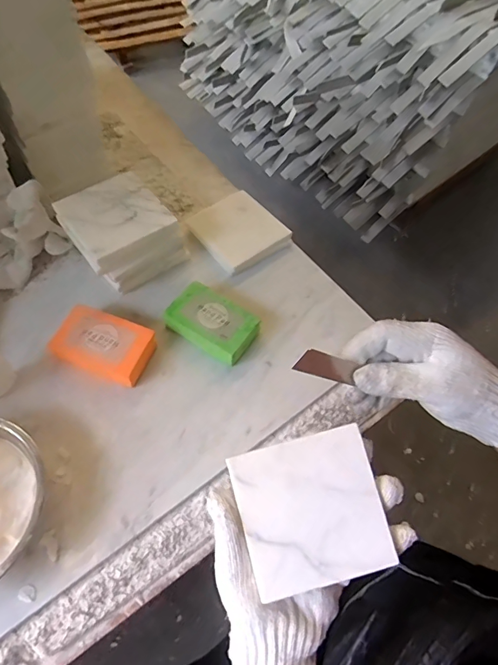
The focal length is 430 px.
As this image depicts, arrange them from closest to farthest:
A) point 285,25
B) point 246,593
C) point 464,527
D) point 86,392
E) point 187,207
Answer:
point 246,593 → point 86,392 → point 187,207 → point 464,527 → point 285,25

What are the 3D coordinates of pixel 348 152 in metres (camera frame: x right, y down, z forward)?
(0.348, -0.630, 1.521)

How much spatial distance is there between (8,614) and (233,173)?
184.7cm

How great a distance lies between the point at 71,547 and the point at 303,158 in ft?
5.13

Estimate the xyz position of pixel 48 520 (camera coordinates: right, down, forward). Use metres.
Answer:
(-0.181, 0.170, 0.392)

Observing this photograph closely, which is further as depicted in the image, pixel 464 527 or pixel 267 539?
pixel 464 527

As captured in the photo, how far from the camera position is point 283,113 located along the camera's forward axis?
5.392 ft

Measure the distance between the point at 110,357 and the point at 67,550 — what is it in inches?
7.10

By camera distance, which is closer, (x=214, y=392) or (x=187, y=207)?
(x=214, y=392)

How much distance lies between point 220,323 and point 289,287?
123mm

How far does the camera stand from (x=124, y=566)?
0.39 m

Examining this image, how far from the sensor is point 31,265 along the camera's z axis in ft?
1.75

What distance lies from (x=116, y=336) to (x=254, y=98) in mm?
1537

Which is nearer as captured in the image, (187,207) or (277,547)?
(277,547)

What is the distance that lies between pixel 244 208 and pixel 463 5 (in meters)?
1.25

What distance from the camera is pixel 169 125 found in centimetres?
71.8

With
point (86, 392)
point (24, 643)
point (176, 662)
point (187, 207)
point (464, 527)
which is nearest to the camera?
point (24, 643)

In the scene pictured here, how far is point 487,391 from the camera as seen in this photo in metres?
0.33

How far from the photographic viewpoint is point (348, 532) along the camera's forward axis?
1.022 feet

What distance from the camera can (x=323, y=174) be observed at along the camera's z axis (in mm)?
1622

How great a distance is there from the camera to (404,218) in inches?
72.56

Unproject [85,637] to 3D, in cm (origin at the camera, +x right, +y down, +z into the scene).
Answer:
(-13.8, 25.6, 36.5)

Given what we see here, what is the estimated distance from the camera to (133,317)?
50.5 cm
